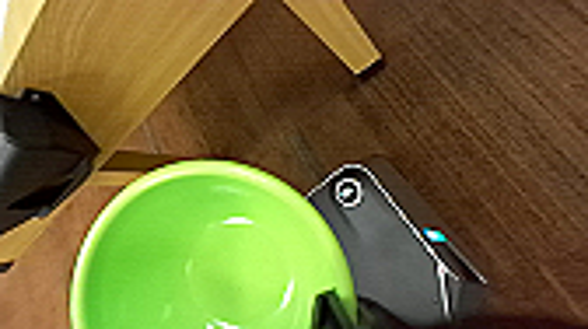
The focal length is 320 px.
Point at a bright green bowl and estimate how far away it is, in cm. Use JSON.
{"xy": [211, 253], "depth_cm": 16.7}
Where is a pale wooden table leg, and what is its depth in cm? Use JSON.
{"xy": [327, 15], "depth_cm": 61.7}
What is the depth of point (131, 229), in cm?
15.1
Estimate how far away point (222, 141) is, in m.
1.203
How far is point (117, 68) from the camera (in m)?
0.301
